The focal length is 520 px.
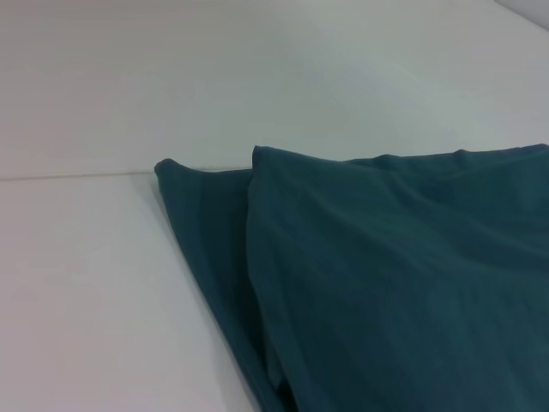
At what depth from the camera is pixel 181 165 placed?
329 mm

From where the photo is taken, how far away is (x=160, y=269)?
26.9cm

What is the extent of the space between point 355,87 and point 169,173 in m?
0.27

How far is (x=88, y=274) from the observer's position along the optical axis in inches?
10.11

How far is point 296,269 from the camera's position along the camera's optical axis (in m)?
0.28

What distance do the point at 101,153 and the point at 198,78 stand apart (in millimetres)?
149

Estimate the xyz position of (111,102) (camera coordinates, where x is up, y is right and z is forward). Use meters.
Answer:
(0.079, -0.117, 0.389)

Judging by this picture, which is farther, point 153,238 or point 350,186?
point 350,186

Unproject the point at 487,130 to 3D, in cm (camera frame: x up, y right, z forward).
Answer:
(7.7, 21.1, 50.9)

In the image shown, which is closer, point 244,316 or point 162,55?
point 244,316

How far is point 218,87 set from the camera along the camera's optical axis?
45.0 cm

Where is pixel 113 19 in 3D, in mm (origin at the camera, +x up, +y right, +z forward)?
(186, -151, 514)

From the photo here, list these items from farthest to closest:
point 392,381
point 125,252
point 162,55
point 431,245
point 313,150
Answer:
point 162,55 → point 313,150 → point 431,245 → point 125,252 → point 392,381

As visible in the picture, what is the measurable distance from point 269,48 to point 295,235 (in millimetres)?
309

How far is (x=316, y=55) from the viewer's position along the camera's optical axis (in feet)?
1.85

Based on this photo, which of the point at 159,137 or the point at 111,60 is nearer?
the point at 159,137

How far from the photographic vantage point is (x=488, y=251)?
34.0 centimetres

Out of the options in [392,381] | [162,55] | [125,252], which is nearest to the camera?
[392,381]

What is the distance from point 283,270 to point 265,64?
0.29m

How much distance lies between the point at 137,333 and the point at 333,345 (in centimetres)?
9.0

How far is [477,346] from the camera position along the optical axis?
0.27m

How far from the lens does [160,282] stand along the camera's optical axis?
10.33 inches

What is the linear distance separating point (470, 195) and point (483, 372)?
16.7 centimetres
